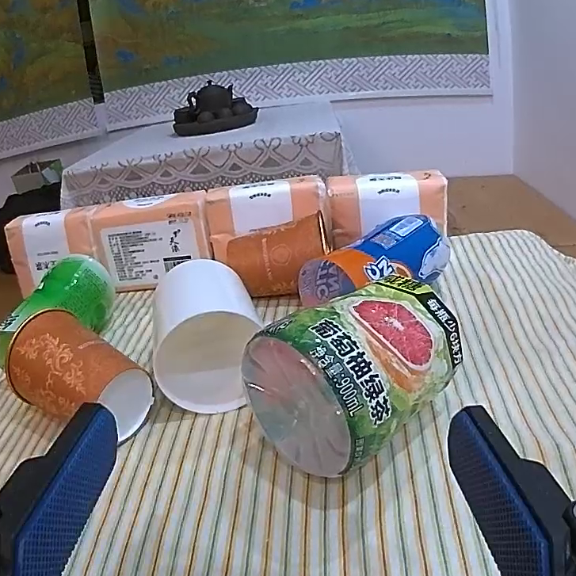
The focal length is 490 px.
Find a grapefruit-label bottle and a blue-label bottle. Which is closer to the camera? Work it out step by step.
Grapefruit-label bottle: pixel (354, 374), depth ≈ 21.4 cm
Blue-label bottle: pixel (378, 257), depth ≈ 35.8 cm
Comparison: 21.4 < 35.8
Closer: grapefruit-label bottle
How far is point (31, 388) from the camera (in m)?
0.28
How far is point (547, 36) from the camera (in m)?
1.27
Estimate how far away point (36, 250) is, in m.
0.47
